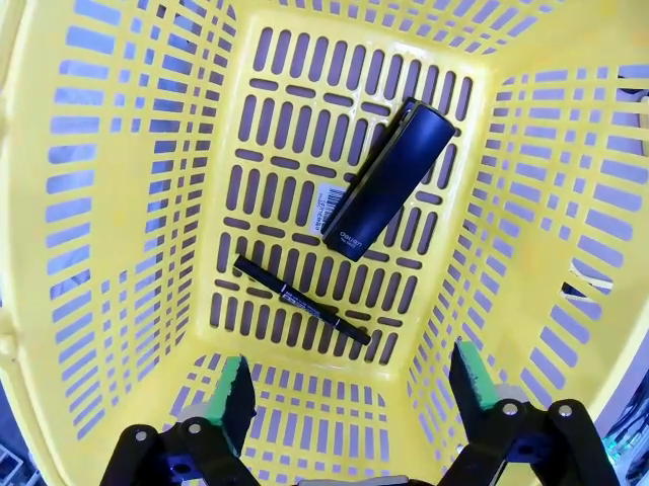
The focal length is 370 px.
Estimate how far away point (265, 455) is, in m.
0.220
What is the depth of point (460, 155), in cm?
25.7
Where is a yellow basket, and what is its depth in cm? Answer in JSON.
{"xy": [122, 203], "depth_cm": 16.6}
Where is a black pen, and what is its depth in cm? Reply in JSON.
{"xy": [301, 300], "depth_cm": 28.3}
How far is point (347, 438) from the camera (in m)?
0.247
